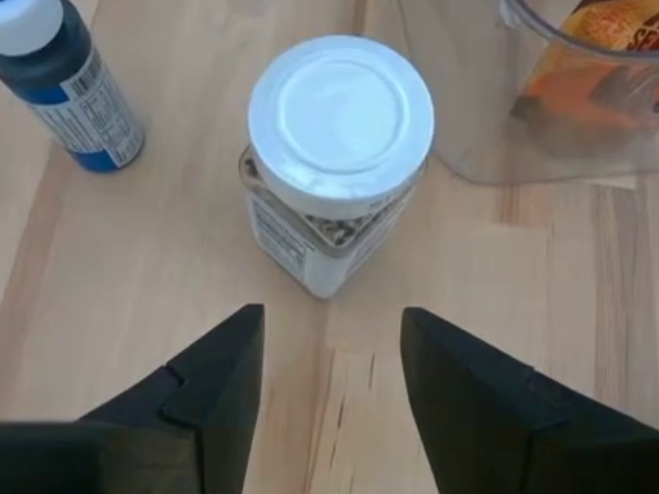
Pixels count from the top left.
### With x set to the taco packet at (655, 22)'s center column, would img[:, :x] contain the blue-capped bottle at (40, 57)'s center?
yes

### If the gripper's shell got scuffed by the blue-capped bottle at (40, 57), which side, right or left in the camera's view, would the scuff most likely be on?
left

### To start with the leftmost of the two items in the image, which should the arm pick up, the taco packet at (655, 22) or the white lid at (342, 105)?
the white lid

